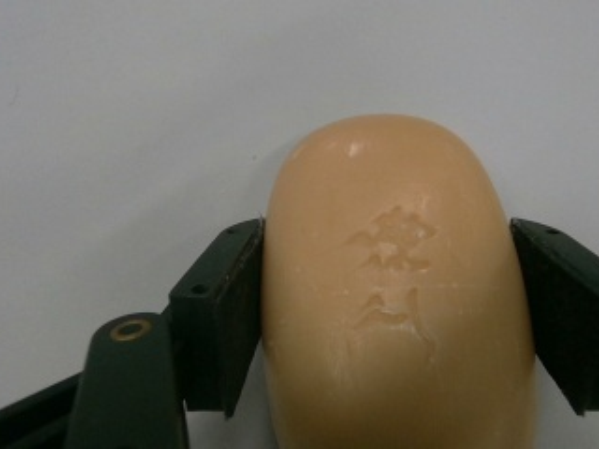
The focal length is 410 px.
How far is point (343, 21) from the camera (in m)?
0.138
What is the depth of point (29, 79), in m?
0.130
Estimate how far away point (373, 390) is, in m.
0.066
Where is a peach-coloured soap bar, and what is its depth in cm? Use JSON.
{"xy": [399, 347], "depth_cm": 6.8}
